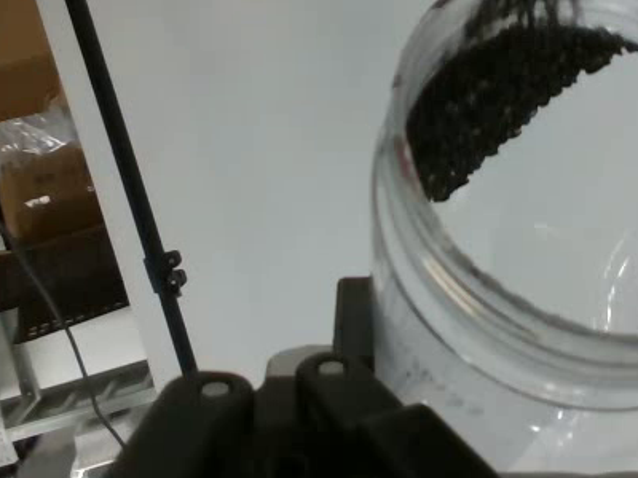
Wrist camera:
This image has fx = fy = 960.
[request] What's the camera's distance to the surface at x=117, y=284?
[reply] 1828 millimetres
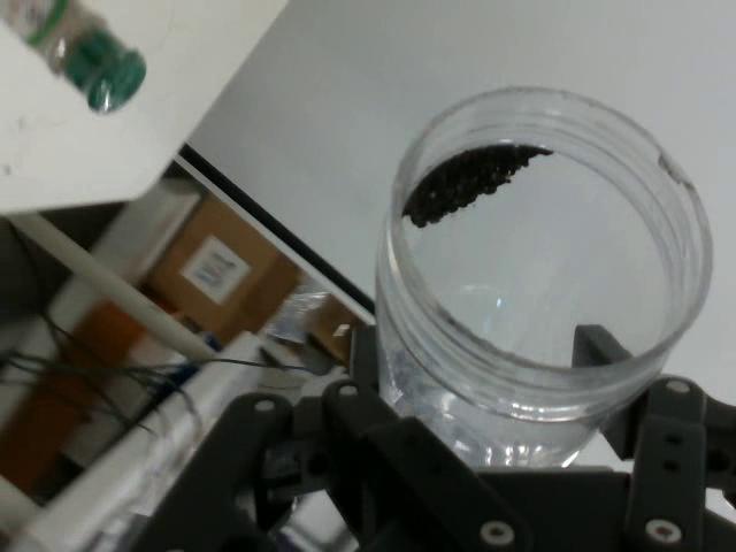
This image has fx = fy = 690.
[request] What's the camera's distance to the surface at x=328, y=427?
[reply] 140 millimetres
